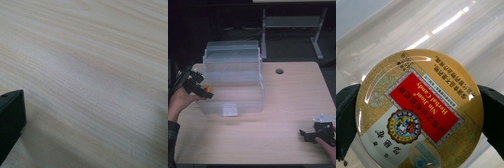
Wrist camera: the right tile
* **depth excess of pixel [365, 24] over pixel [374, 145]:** 5.7 in
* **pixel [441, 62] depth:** 3.3 in
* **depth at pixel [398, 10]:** 9.0 in
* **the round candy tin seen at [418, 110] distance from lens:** 3.1 in
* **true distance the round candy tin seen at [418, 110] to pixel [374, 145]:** 1.1 in
